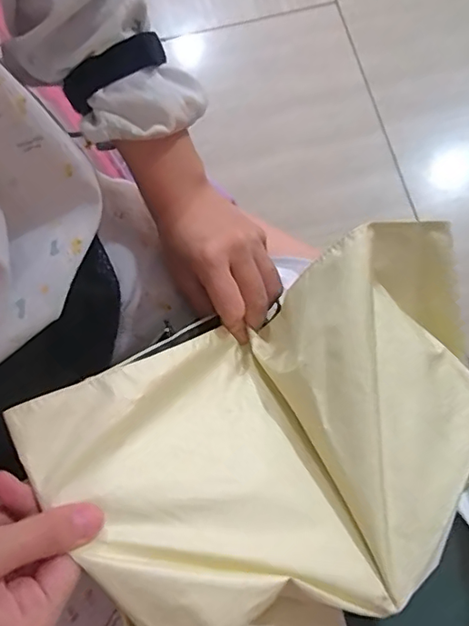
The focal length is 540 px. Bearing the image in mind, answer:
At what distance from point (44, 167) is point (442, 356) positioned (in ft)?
0.905

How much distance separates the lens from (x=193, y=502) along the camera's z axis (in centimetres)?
29.5

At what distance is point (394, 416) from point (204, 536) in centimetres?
13.9

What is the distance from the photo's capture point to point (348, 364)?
32.3 cm

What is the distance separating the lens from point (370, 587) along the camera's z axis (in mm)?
303

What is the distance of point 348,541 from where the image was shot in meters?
0.313

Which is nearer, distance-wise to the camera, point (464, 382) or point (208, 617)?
point (208, 617)

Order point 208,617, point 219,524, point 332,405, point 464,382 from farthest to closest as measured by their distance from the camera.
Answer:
point 464,382 → point 332,405 → point 219,524 → point 208,617

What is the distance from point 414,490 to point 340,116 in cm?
70.3

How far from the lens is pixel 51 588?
9.77 inches

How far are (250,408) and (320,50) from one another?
77.5 cm

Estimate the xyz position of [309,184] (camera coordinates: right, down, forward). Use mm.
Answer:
(118, -204, 854)

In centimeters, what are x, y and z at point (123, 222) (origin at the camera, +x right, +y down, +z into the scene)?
(-9.0, -7.3, 42.5)

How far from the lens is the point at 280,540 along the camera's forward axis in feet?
0.980

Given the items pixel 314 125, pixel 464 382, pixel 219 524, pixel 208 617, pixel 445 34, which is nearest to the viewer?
pixel 208 617

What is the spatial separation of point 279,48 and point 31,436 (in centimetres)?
84.3

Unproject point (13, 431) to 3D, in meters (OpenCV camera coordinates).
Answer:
(-0.117, 0.062, 0.278)

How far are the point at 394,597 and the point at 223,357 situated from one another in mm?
172

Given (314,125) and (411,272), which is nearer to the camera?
(411,272)

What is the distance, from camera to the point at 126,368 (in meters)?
0.318

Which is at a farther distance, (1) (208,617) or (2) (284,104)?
(2) (284,104)

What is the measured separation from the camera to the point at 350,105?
2.910 ft

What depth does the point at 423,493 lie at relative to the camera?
1.076 feet
